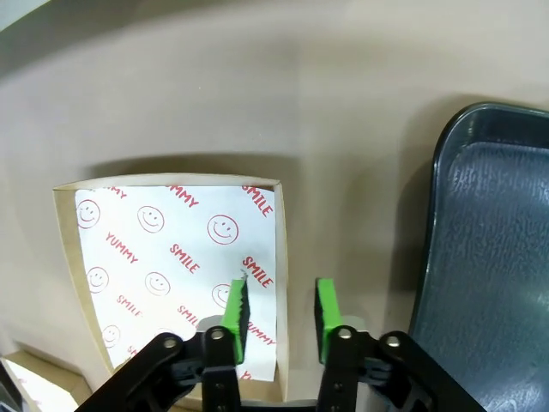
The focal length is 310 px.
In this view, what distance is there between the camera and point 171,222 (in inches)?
6.80

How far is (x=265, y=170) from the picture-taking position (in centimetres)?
15.7

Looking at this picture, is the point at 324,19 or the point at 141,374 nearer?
the point at 141,374

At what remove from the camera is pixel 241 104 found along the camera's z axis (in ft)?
0.487

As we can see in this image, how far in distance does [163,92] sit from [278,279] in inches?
4.72

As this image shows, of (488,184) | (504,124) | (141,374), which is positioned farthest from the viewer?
(488,184)

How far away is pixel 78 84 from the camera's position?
0.509 feet

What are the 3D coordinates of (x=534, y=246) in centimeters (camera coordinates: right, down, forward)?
(16.0, 2.0, 14.3)

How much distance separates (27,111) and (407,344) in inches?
10.34

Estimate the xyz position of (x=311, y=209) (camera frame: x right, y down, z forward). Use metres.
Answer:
(0.019, -0.002, 0.160)

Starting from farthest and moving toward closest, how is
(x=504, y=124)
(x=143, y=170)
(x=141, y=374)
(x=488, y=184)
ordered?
(x=143, y=170) > (x=488, y=184) > (x=504, y=124) > (x=141, y=374)

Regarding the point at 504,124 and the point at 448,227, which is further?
the point at 448,227

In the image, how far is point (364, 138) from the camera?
0.478ft

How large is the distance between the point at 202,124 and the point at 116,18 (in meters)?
0.089

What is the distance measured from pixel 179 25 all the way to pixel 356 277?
0.169m

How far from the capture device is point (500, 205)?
0.141m

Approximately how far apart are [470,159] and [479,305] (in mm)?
92

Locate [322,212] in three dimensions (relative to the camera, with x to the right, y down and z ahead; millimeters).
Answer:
(25, -1, 160)

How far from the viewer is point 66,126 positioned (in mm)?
164

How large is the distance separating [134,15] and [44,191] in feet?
0.449

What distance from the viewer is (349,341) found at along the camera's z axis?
0.314 ft

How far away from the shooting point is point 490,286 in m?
0.155
